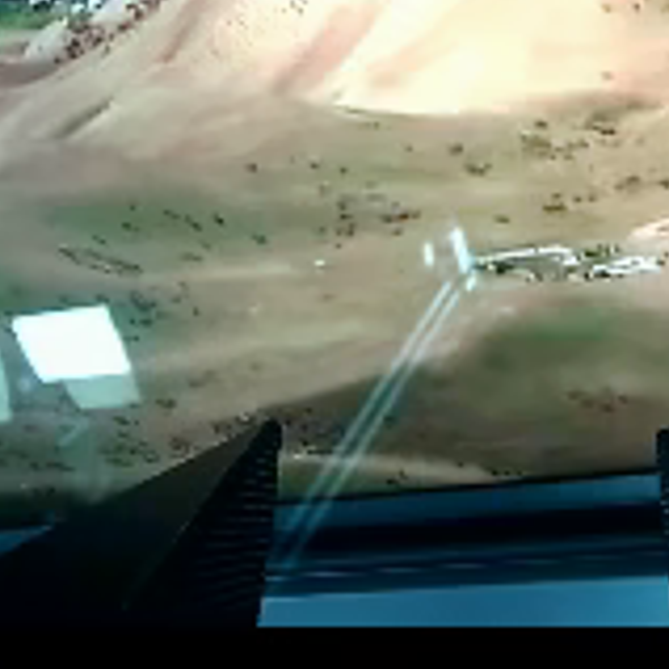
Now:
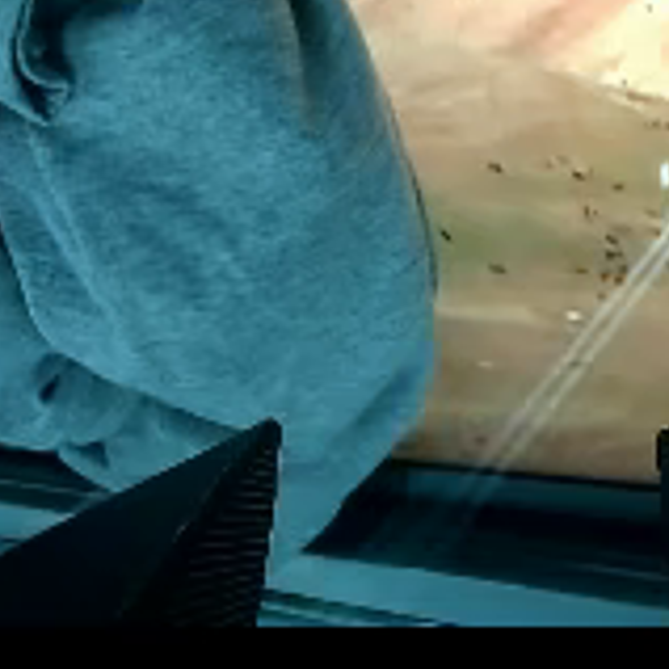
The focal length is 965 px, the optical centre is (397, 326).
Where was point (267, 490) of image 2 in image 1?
on the gripper
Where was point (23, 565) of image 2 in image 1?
on the gripper
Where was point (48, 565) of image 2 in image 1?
on the gripper
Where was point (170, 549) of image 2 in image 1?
on the gripper
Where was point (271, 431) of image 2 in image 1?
on the gripper
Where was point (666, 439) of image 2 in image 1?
on the gripper
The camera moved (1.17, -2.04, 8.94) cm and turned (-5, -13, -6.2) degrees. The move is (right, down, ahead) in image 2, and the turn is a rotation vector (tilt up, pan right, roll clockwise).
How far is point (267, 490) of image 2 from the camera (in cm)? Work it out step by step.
Same point in image 1: it moves with the camera, so can't triangulate
Depth by eye ≈ 16.0 cm
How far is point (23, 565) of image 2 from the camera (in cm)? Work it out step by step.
Same point in image 1: it moves with the camera, so can't triangulate
Depth by eye ≈ 10.9 cm
